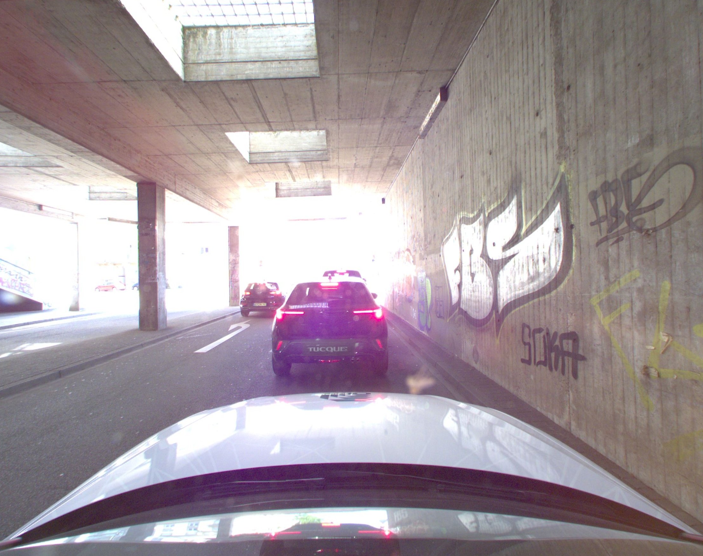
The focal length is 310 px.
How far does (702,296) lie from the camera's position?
6.00ft

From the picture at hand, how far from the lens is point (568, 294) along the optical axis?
284 cm

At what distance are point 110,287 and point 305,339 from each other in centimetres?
5180

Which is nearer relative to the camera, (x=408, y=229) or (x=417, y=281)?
(x=417, y=281)

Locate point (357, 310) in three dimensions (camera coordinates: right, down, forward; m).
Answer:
(0.08, 0.47, 4.51)

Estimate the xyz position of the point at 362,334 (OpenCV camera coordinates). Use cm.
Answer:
(16, 80, 448)

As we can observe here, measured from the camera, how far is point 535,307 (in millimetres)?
3319

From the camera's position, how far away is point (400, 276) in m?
10.5

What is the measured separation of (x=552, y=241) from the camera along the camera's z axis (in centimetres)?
305

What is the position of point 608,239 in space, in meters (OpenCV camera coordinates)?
(1.96, -0.29, 2.43)

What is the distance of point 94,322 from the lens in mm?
11158

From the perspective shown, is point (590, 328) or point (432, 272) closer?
point (590, 328)

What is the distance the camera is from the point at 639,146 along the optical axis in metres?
2.16

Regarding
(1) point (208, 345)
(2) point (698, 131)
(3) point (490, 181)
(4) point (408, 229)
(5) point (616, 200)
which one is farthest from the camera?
(4) point (408, 229)

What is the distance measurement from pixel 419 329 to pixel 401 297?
248 cm

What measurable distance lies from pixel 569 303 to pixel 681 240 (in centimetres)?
102

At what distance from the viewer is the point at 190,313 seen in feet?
44.5

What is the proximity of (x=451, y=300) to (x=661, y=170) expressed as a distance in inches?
155

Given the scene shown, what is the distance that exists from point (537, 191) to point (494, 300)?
4.97 feet

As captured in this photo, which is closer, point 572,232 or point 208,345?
point 572,232

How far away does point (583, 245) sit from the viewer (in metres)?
2.66

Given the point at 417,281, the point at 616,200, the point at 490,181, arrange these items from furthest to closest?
the point at 417,281 > the point at 490,181 > the point at 616,200

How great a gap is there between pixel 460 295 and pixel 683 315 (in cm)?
337
